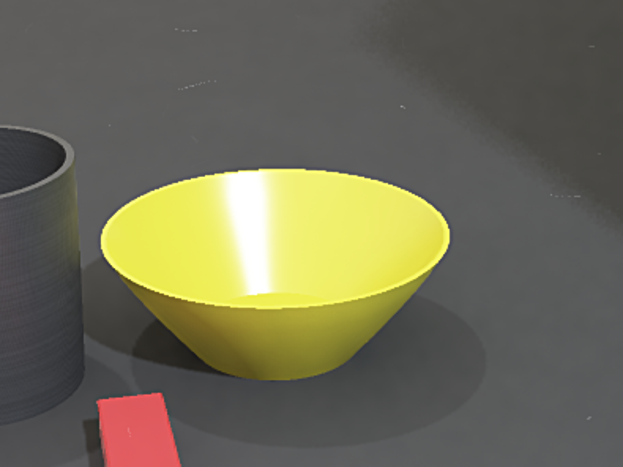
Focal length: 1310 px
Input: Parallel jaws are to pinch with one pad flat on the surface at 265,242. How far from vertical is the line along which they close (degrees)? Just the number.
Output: 54
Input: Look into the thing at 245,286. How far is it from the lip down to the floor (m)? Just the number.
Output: 0.041
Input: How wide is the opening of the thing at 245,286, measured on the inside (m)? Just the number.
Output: 0.124
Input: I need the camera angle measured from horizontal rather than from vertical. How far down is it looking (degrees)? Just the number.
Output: 23
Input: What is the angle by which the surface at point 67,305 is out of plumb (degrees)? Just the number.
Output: 3
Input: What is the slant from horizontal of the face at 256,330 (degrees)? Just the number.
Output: 56
